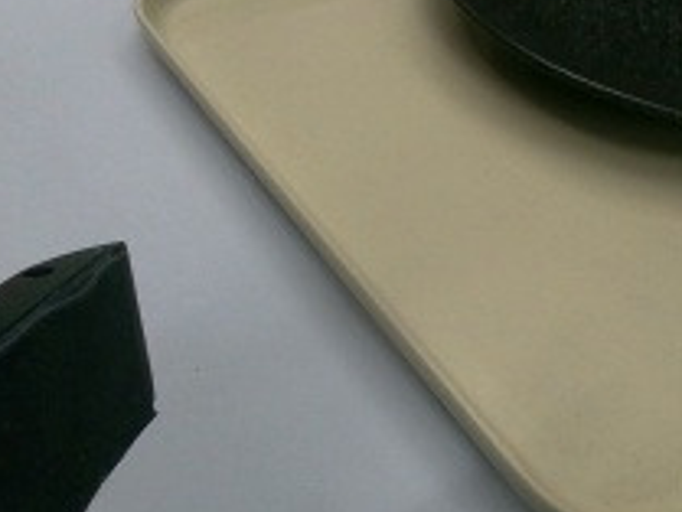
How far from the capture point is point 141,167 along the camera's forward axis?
23.3 centimetres

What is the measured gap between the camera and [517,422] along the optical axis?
169 mm

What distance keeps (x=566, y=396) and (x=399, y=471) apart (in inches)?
1.84

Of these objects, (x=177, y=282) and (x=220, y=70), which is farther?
(x=220, y=70)

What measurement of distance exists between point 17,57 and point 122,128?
56 millimetres

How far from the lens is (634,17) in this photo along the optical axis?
10.79 inches

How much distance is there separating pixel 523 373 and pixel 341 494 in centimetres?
5.6

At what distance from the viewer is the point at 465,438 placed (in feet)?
0.557

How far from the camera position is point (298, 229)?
216 millimetres

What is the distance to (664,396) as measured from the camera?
6.81 inches

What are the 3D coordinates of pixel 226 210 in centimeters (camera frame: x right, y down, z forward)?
(-3.3, -1.4, 22.1)

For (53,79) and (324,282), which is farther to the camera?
(53,79)

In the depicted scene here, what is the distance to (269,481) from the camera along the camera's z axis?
6.45 inches

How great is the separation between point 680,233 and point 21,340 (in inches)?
7.71

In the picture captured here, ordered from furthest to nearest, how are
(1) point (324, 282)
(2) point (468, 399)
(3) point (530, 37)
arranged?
1. (3) point (530, 37)
2. (1) point (324, 282)
3. (2) point (468, 399)

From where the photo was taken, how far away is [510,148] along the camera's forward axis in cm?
23.7

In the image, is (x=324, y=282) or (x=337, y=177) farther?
(x=337, y=177)

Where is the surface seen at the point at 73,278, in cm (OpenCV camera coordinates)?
(-2.9, 0.3, 8.4)

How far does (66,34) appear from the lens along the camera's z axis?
0.280 meters

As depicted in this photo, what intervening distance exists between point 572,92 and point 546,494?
164mm

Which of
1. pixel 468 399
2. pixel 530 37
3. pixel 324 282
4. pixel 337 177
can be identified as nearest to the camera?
pixel 468 399

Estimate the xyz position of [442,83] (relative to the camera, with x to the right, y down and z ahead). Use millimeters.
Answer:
(38, -63, 260)

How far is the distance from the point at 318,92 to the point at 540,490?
0.160 m
